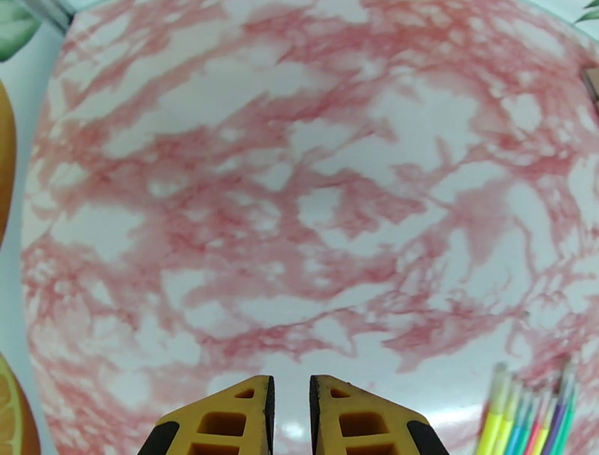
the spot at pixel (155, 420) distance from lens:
8.3in
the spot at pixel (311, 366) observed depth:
8.1in
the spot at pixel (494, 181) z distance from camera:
8.1in
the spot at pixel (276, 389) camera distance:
8.2in
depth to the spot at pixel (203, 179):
8.7in
